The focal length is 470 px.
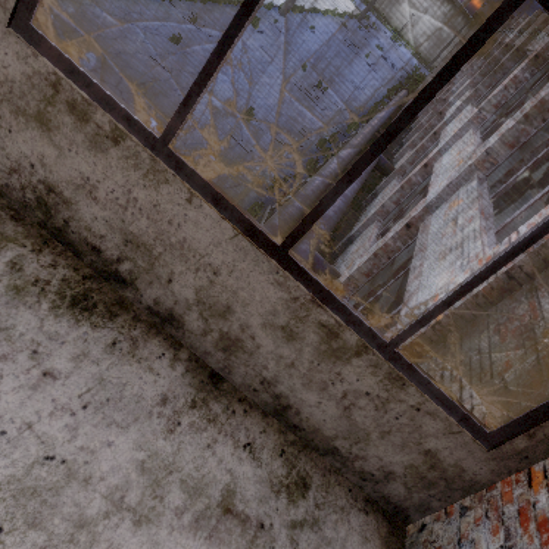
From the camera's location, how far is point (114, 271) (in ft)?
8.68

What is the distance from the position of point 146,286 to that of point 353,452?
1.48 m

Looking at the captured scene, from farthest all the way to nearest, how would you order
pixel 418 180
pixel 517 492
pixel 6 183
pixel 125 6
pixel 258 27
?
pixel 258 27 → pixel 125 6 → pixel 418 180 → pixel 6 183 → pixel 517 492

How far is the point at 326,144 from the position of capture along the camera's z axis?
19925 millimetres

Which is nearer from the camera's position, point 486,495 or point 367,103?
point 486,495

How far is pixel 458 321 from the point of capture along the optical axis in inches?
158

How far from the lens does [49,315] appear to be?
239 cm

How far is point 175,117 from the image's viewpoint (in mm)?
2131

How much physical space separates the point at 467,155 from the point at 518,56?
7335mm

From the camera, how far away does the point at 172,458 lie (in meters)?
2.27

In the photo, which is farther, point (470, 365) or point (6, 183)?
point (470, 365)

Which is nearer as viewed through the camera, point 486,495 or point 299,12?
point 486,495

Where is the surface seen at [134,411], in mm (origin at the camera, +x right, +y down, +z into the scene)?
(-634, 640, 2312)

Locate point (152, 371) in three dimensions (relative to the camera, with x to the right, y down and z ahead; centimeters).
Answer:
(-60, 49, 250)

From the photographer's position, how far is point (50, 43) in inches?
86.1

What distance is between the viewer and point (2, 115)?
2.43 m

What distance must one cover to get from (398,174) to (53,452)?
16.5 meters

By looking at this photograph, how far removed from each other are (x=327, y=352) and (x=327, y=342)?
0.07 metres

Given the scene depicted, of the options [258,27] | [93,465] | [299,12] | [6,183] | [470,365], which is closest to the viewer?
[93,465]

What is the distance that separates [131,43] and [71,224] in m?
14.6

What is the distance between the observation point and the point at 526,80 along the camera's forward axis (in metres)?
10.4

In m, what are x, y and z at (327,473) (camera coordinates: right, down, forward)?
(0.32, 1.16, 2.72)

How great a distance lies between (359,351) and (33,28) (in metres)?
2.04
